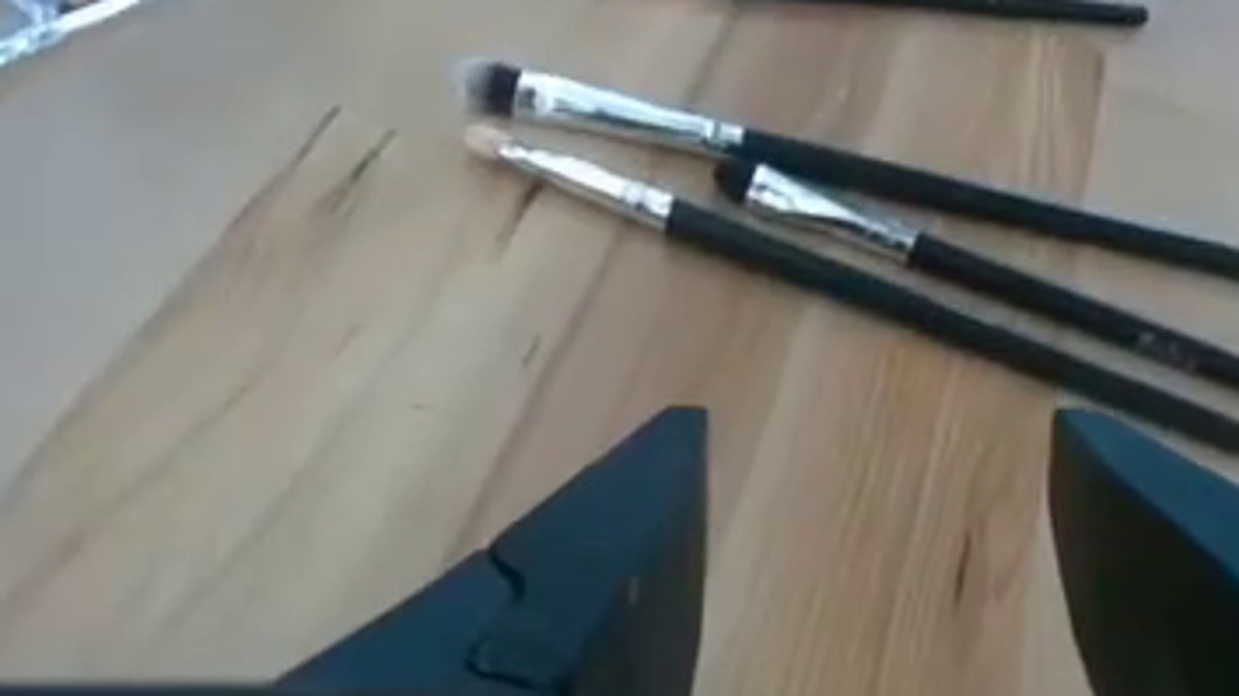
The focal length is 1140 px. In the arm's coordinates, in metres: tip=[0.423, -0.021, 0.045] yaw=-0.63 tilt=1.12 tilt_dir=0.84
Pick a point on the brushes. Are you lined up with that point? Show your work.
Brushes: pixel (880, 239)
Spot straight below the gripper: (786, 688)
Gap right in the picture ≈ 0.016 m
Gap up in the picture ≈ 0.078 m
Picture right, in the arm's axes = (cos(yaw), sin(yaw)) = (cos(-0.63), sin(-0.63)) = (0.808, -0.589)
Picture up, in the arm's axes = (-sin(yaw), cos(yaw)) = (0.589, 0.808)
Move = gap right × picture right + gap up × picture up = 0.016 × (0.808, -0.589) + 0.078 × (0.589, 0.808) = (0.059, 0.054) m
Target = tip + move = (0.423, -0.021) + (0.059, 0.054) = (0.482, 0.033) m
Length of the move = √(0.059² + 0.054²) = 0.080 m
Lined up (within 0.02 m)? 0.080 ≥ 0.02, so no
